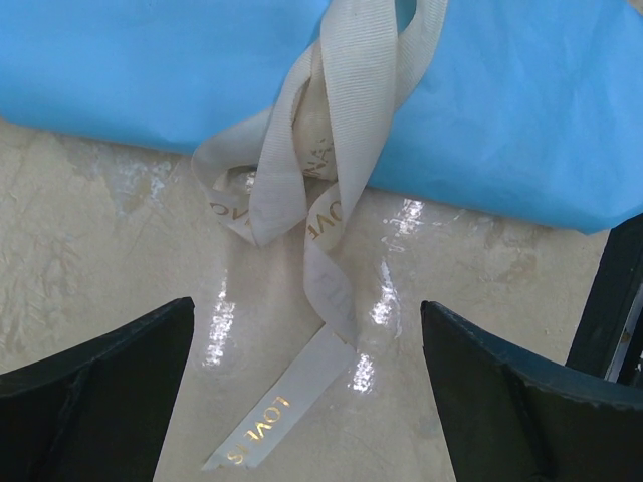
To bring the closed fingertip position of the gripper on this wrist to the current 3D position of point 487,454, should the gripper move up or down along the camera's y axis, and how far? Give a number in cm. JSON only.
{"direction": "down", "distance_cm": 2.4}

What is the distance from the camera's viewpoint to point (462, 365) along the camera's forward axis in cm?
10.5

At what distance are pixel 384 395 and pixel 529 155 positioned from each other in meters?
0.151

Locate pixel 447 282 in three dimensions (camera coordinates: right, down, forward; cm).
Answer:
(6.8, 2.2, 22.2)

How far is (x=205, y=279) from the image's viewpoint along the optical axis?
21.5cm

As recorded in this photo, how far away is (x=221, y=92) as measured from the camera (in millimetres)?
152

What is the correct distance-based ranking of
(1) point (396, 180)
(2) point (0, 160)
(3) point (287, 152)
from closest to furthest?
(3) point (287, 152), (1) point (396, 180), (2) point (0, 160)

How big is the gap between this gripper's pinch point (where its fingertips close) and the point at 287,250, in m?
0.072

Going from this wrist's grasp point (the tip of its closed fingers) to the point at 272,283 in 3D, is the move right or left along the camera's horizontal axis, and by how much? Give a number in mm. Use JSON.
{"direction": "left", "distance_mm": 22}

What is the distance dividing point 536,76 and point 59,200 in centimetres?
23.6

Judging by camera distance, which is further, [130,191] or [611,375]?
[611,375]

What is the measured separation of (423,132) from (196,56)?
0.092 meters

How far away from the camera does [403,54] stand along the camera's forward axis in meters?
0.134

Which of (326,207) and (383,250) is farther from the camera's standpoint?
(383,250)

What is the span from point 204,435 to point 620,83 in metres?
0.273

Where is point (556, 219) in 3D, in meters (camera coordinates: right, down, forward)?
(0.107, -0.012, 0.182)

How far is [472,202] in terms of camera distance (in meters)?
0.179

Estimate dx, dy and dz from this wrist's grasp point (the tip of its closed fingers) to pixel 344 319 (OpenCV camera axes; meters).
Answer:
(0.017, 0.016, 0.063)

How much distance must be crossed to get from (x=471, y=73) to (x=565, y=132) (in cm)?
5.1

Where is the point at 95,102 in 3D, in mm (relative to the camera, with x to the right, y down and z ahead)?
(-92, -56, 154)

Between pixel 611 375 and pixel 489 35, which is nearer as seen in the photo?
pixel 489 35

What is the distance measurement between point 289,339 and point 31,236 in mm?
150

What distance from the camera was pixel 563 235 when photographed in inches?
8.74

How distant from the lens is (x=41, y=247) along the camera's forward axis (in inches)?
8.21

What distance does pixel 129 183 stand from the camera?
206mm

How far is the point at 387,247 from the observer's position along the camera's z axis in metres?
0.218

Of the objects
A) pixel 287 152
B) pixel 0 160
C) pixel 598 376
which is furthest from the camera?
pixel 598 376
